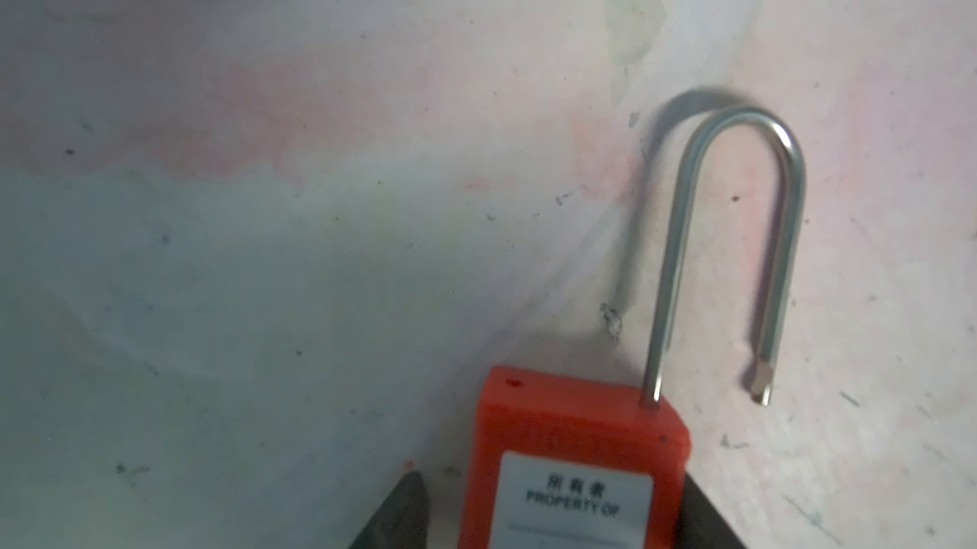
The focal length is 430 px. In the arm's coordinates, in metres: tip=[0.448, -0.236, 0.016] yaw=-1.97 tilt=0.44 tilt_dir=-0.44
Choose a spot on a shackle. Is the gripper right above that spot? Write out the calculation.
Shackle: at (746, 114)
Where the gripper would land: (537, 491)
Error right in the picture ≈ 0.047 m
Error up in the picture ≈ 0.075 m
Picture right, in the arm's axes = (cos(yaw), sin(yaw)) = (cos(-1.97), sin(-1.97)) = (-0.389, -0.921)
Picture up, in the arm's axes = (-sin(yaw), cos(yaw)) = (0.921, -0.389)
Move = error right × picture right + error up × picture up = 0.047 × (-0.389, -0.921) + 0.075 × (0.921, -0.389) = (0.051, -0.072) m
Goal = tip + move = (0.448, -0.236) + (0.051, -0.072) = (0.499, -0.308) m
Length of the move = √(0.051² + (-0.072)²) = 0.088 m
Lined up (within 0.02 m)? 0.088 ≥ 0.02, so no
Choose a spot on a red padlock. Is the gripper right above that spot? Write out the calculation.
Red padlock: at (581, 448)
Where the gripper would land: (537, 491)
Error right in the picture ≈ 0.009 m
Error up in the picture ≈ 0.016 m
Picture right, in the arm's axes = (cos(yaw), sin(yaw)) = (cos(-1.97), sin(-1.97)) = (-0.389, -0.921)
Picture up, in the arm's axes = (-sin(yaw), cos(yaw)) = (0.921, -0.389)
Move = error right × picture right + error up × picture up = 0.009 × (-0.389, -0.921) + 0.016 × (0.921, -0.389) = (0.011, -0.015) m
Goal = tip + move = (0.448, -0.236) + (0.011, -0.015) = (0.459, -0.251) m
Length of the move = √(0.011² + (-0.015)²) = 0.019 m
Lined up (within 0.02 m)? 0.019 < 0.02, so yes
